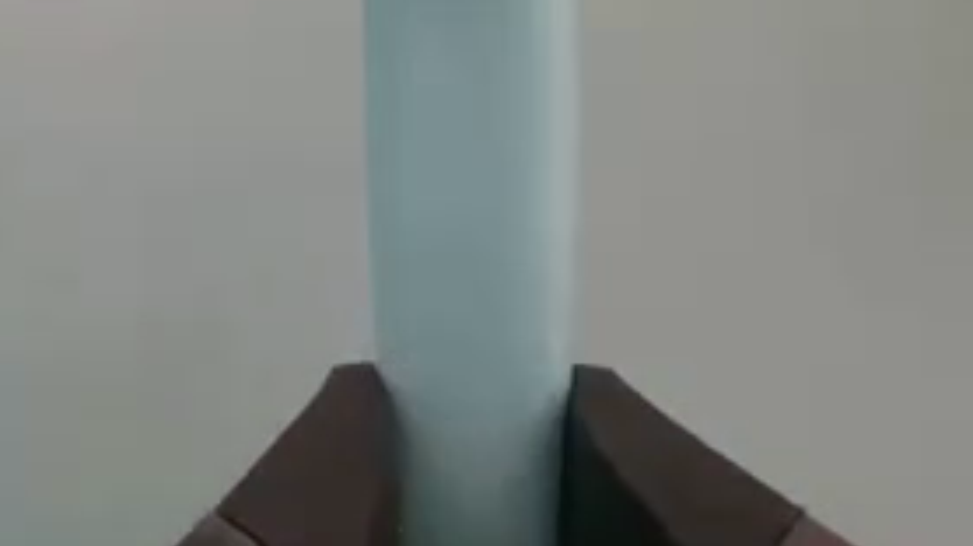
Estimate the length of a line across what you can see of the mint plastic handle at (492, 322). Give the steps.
Real span ≈ 1.7 cm
Opposite edges: (376, 325), (569, 321)
Span in the image = √((569 - 376)² + (325 - 321)²) = 193 px
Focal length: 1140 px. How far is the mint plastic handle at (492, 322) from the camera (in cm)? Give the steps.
Distance = focal length × real span / span in the image = 1140 × 1.7 / 193 = 10.0 cm
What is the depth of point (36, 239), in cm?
24.3
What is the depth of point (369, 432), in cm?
9.0
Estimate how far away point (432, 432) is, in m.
0.100
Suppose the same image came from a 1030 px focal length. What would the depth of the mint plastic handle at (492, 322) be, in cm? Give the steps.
Distance = focal length × real span / span in the image = 1030 × 1.7 / 193 = 9.1 cm
